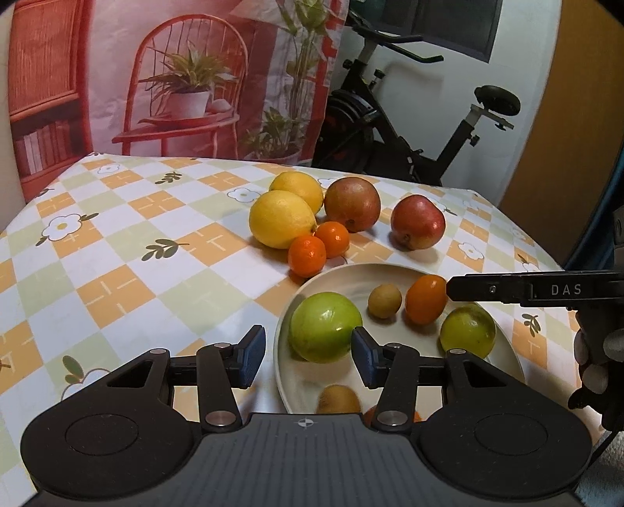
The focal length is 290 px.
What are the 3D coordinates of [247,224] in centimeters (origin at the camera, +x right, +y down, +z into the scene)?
(-6.5, -4.3, 31.5)

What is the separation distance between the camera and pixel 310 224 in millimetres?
266

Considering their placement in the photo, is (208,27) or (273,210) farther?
(208,27)

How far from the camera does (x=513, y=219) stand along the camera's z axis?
30.74 inches

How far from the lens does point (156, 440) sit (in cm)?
4.8

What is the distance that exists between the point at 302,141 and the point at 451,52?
3.073ft

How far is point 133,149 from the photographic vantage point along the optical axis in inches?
26.36

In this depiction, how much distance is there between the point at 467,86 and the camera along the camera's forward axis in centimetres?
108.9

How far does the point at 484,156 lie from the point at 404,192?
3.587 ft

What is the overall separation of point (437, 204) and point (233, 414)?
0.512m

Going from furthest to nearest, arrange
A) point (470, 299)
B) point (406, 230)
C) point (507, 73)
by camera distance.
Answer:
point (507, 73) > point (406, 230) > point (470, 299)

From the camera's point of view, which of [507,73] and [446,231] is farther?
[507,73]

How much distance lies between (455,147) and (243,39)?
92.8cm

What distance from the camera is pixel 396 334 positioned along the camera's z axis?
222 mm

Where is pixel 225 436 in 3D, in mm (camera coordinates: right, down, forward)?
(-18, 38, 54)

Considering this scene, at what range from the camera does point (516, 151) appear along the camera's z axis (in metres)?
1.087

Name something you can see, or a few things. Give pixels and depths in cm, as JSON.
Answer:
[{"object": "tablecloth", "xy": [116, 250], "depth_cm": 24.1}, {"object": "green apple", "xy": [325, 327], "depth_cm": 15.4}, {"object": "plate", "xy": [351, 273], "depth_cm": 24.3}]

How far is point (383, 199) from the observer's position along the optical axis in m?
0.447
